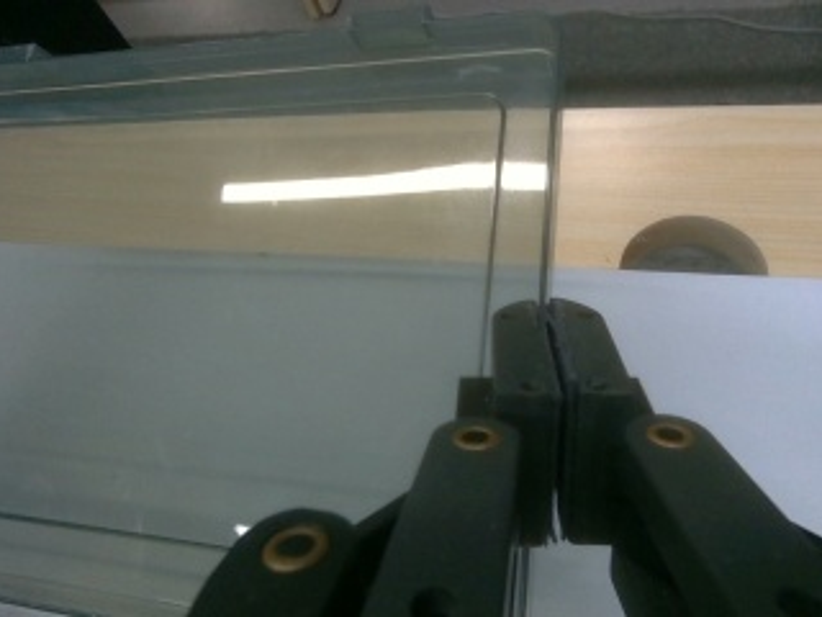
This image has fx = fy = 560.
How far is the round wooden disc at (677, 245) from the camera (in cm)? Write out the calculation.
Real span: about 4.4 cm
Edges: (628, 245), (756, 245)
Span in the image = 756 - 628 = 128 px
Distance = focal length * real span / span in the image = 560 * 4.4 / 128 = 19.2 cm
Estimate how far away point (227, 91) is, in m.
0.28
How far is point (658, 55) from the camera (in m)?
1.21
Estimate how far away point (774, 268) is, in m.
0.19
